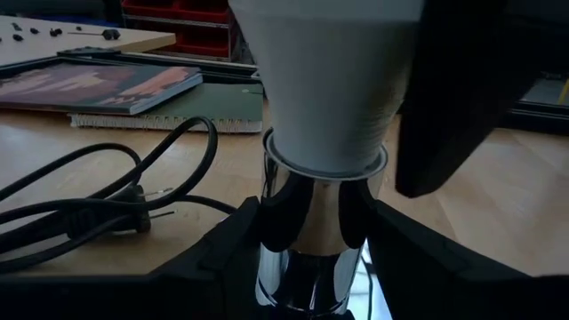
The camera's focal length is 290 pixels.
<question>Still short of the green notebook after the jaws advance 17 in straight ahead?</question>
<answer>no</answer>
<question>How much further along its pointing direction must the tool tip go to reach the level of the book at <64, 88>?</question>
<answer>8 in</answer>
<question>Is my end effector aligned on the green notebook inside 1 in?</question>
<answer>no</answer>
<question>The book at <64, 88> - up or down from the tool axis in the wrist image?</question>
<answer>up</answer>
<question>Is the tool tip left of the book at <64, 88>?</question>
<answer>no</answer>
